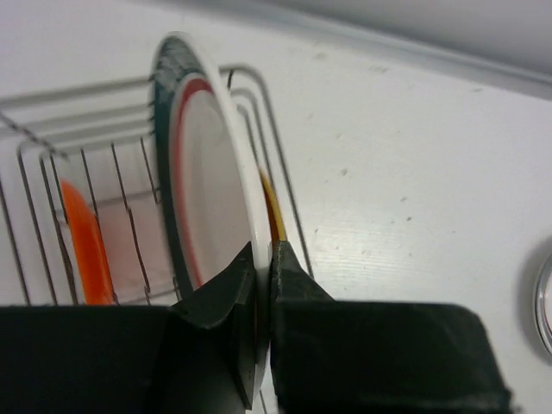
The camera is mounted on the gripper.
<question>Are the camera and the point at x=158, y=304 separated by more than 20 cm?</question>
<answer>yes</answer>
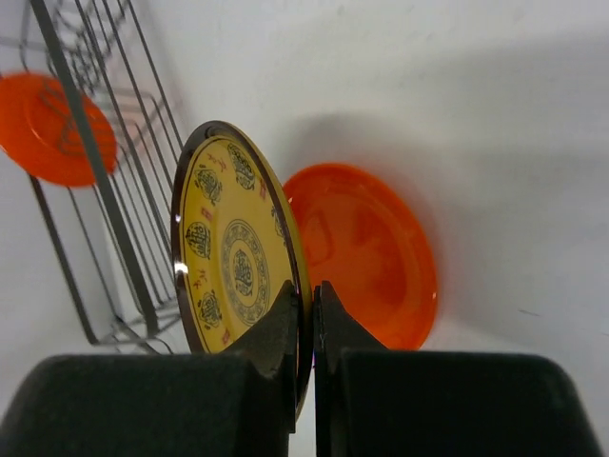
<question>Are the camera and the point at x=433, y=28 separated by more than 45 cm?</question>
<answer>no</answer>
